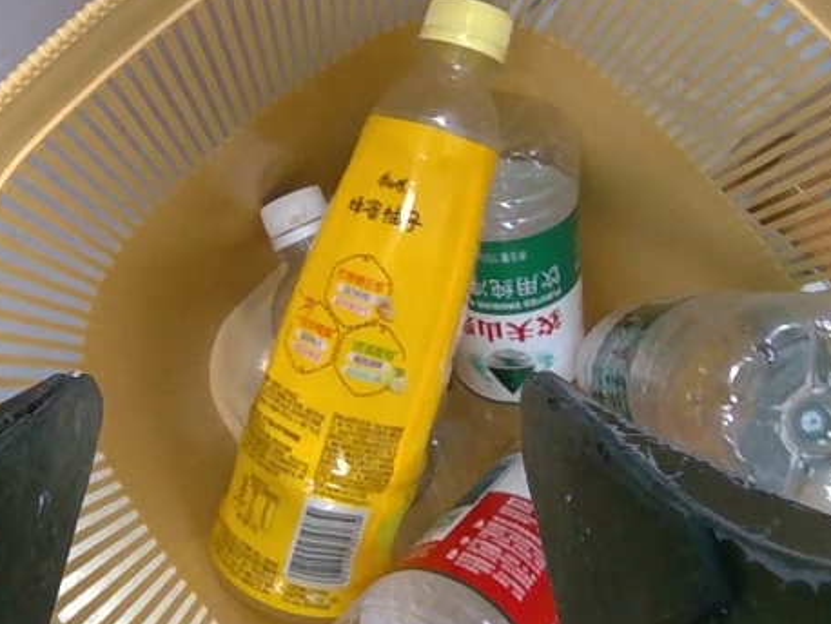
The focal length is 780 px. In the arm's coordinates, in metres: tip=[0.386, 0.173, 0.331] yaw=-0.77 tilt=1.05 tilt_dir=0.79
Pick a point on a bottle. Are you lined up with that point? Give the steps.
Bottle: at (343, 410)
Spot straight below the gripper: (312, 401)
Offset right in the picture ≈ 0.011 m
Offset up in the picture ≈ -0.002 m
Picture right, in the arm's axes = (cos(yaw), sin(yaw)) = (cos(-0.77), sin(-0.77)) = (0.718, -0.696)
Picture up, in the arm's axes = (-sin(yaw), cos(yaw)) = (0.696, 0.718)
Move = offset right × picture right + offset up × picture up = 0.011 × (0.718, -0.696) + (-0.002) × (0.696, 0.718) = (0.007, -0.009) m
Goal = tip + move = (0.386, 0.173) + (0.007, -0.009) = (0.393, 0.164) m
Distance to move = √(0.007² + (-0.009)²) = 0.011 m
Lined up (within 0.02 m)? 0.011 < 0.02, so yes
